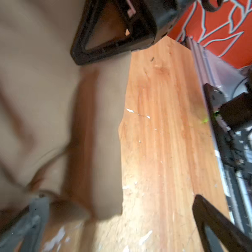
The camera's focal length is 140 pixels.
Prompt: How far back from the lens is the skirts seen at (5, 109)?
Response: 4.1 inches

Prompt: distance from camera to the spot at (149, 152)?
Response: 8.0 inches

Prompt: In this photo, does the spot at (228, 199) lie less than 20 inches from the point the shot was taken from? Answer yes or no.
Response: Yes

Prompt: How far is the spot at (10, 215) from where the picture was taken?
Response: 4.4 inches

Prompt: Distance from camera to the spot at (201, 126): does it exceed 26 inches? Answer yes or no.
Response: No

Prompt: Find how much deeper the spot at (202, 170) is than the spot at (140, 17) in this image.
Response: 5.2 inches

Prompt: How far does the spot at (237, 224) lie from the point of view of this shot?
Response: 8.8 inches

